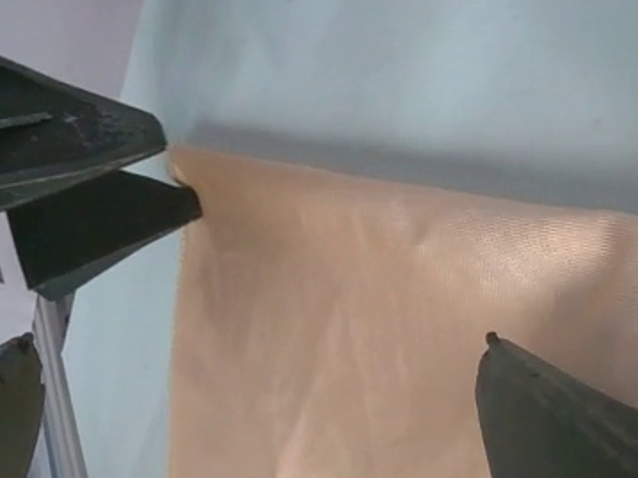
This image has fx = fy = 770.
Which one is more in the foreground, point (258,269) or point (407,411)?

point (407,411)

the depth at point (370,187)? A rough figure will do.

214mm

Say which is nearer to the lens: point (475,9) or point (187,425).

point (475,9)

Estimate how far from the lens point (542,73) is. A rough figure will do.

162mm

